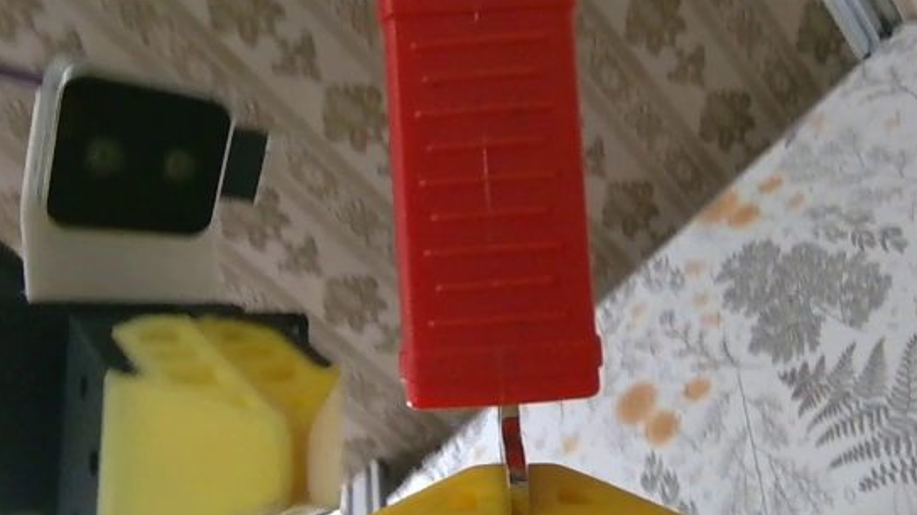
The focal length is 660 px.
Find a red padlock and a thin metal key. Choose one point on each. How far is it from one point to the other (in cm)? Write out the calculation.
Red padlock: pixel (488, 181), depth ≈ 7.1 cm
Thin metal key: pixel (510, 438), depth ≈ 8.4 cm
Gap in the image plane ≈ 3.2 cm
Depth gap = 8.4 − 7.1 = 1.3 cm
Total distance = √(gap in the image plane² + depth gap²) = √(3.2² + 1.3²) = 3.5 cm
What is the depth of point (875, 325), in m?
0.43
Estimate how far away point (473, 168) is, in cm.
7.1
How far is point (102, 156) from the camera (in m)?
0.17
